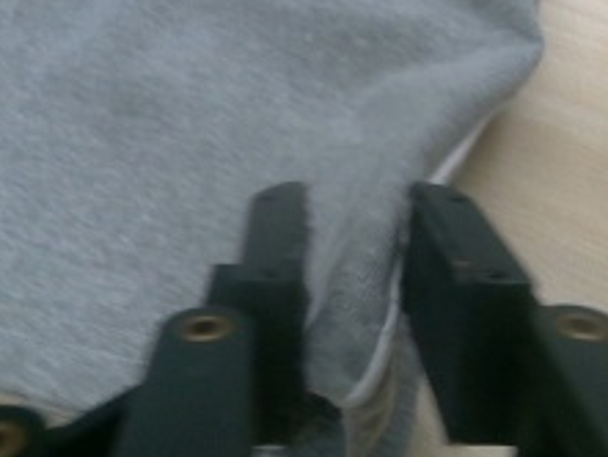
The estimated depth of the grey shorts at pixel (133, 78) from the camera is 0.180 m.
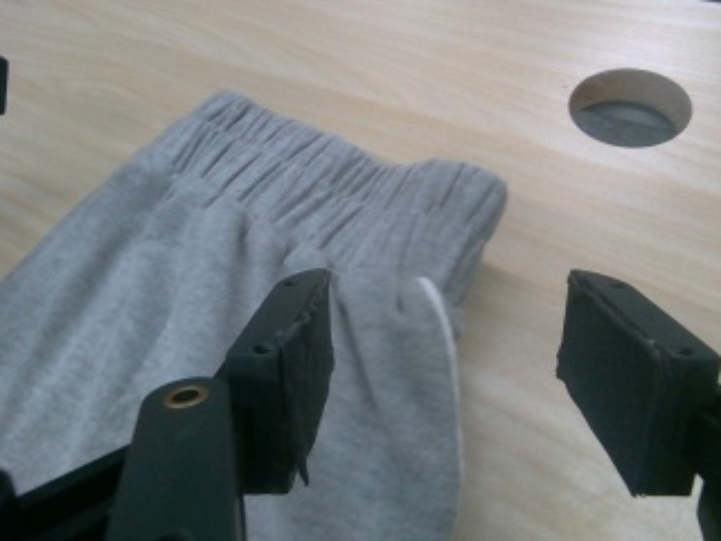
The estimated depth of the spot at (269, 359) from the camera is 0.069 m.
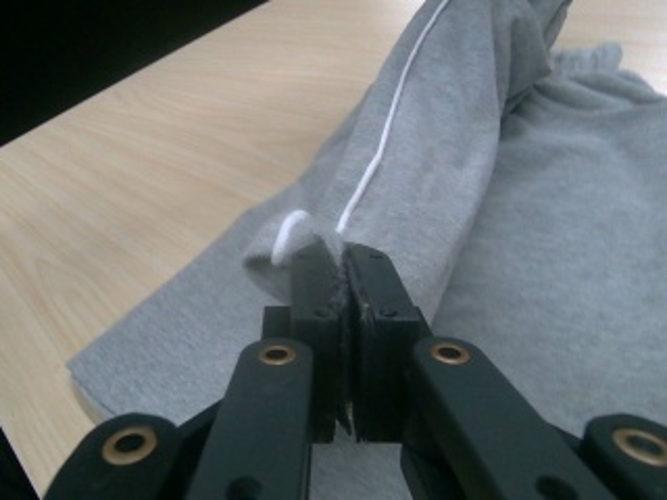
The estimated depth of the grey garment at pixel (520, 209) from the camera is 0.260 m.
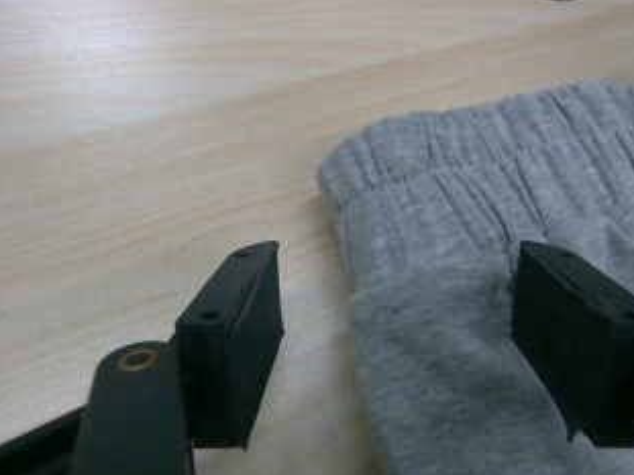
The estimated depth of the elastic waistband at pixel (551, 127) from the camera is 0.129 m.
